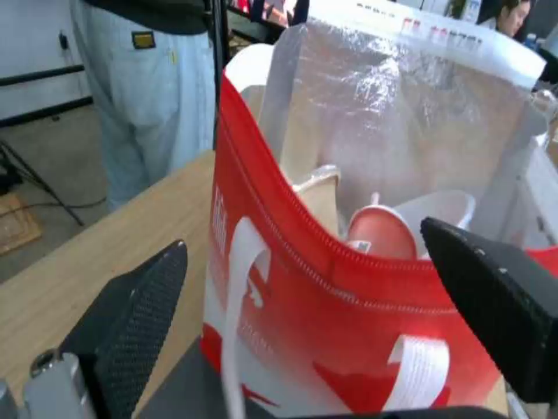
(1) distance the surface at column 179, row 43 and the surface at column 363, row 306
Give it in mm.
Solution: 755
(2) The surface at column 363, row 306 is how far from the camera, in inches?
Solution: 6.2
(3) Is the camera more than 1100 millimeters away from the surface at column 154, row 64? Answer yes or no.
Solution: No.
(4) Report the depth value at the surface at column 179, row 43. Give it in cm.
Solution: 73.5
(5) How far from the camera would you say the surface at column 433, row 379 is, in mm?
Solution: 153
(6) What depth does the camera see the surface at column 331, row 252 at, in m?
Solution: 0.153
